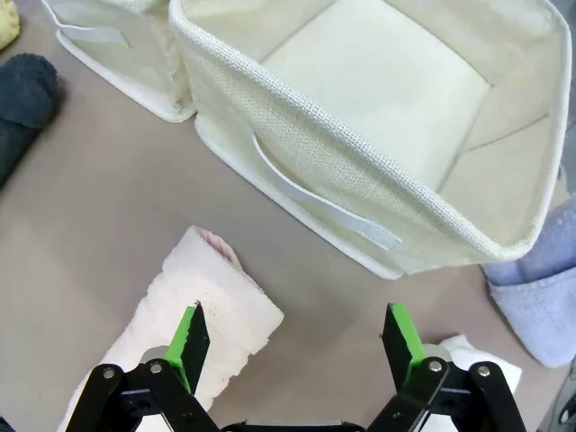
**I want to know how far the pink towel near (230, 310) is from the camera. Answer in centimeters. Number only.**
17.9

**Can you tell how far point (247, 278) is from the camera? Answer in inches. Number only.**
7.6

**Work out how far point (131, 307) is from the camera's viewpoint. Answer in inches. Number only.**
9.1

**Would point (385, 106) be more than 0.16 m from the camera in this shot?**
yes

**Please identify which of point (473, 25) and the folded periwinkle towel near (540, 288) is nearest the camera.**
folded periwinkle towel near (540, 288)

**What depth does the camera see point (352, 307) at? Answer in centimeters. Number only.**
25.5

